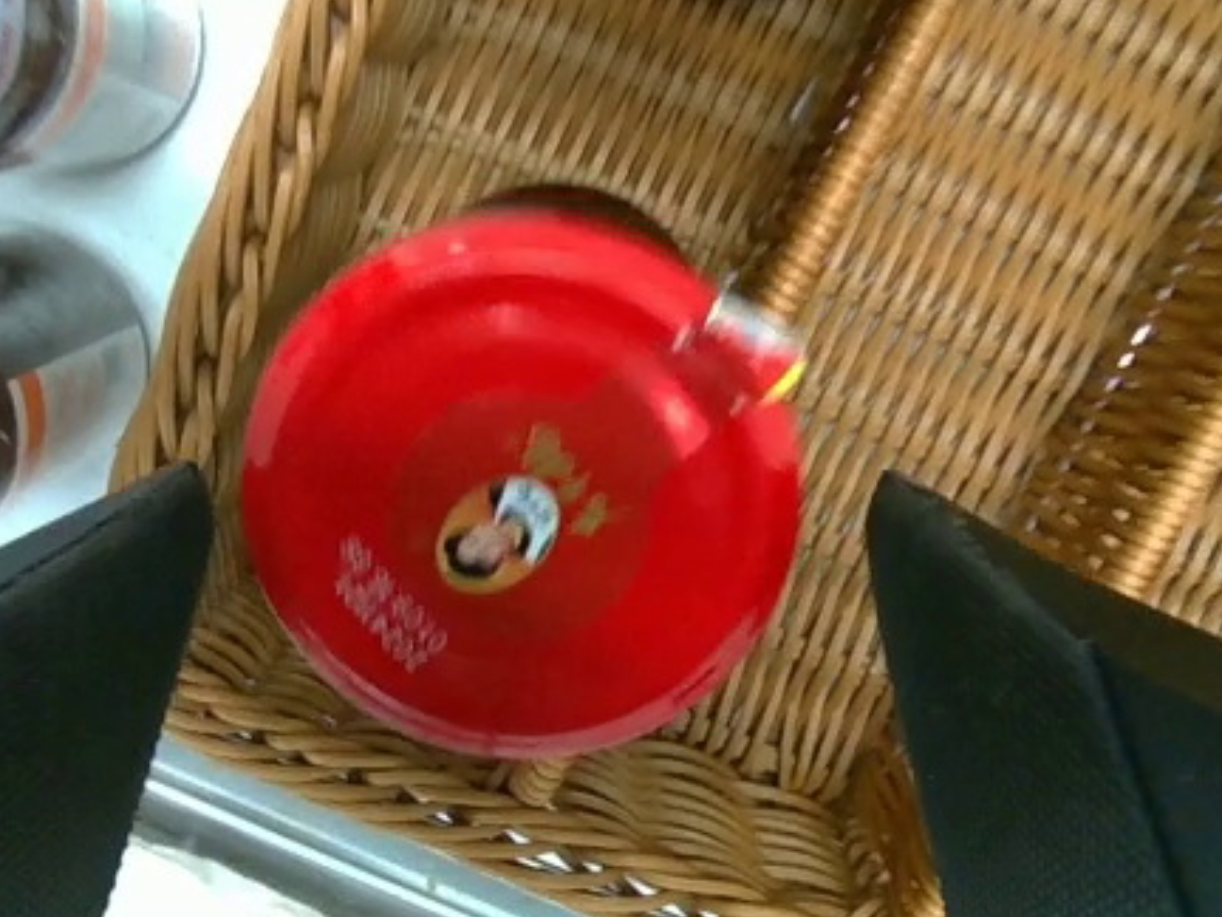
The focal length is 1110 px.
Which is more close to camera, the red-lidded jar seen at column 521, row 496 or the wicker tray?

the red-lidded jar

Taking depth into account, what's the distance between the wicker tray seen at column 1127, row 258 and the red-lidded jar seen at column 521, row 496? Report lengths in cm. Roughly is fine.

approx. 19 cm

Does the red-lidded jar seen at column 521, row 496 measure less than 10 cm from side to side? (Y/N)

Y

